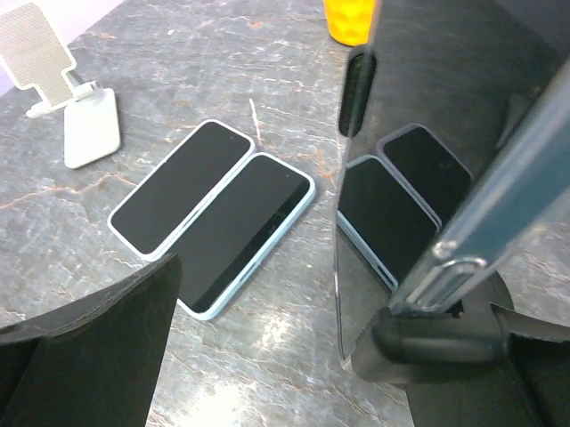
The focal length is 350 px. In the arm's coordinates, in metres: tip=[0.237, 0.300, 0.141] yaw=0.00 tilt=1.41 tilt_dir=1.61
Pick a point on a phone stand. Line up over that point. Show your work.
Phone stand: at (38, 61)
Spot straight below the gripper: (317, 329)
Gap right in the picture ≈ -0.256 m
Gap up in the picture ≈ 0.255 m
Picture right, in the arm's axes = (cos(yaw), sin(yaw)) = (cos(0.00), sin(0.00)) = (1.000, 0.000)
Picture up, in the arm's axes = (-sin(yaw), cos(yaw)) = (0.000, 1.000)
Move = gap right * picture right + gap up * picture up = -0.256 * (1.000, 0.000) + 0.255 * (0.000, 1.000) = (-0.256, 0.255) m
New position = tip + move = (0.237, 0.300) + (-0.256, 0.255) = (-0.019, 0.555) m
Distance to move = sqrt((-0.256)^2 + 0.255^2) = 0.361 m
Lined up before the move (within 0.02 m)? 0.361 >= 0.02, so no
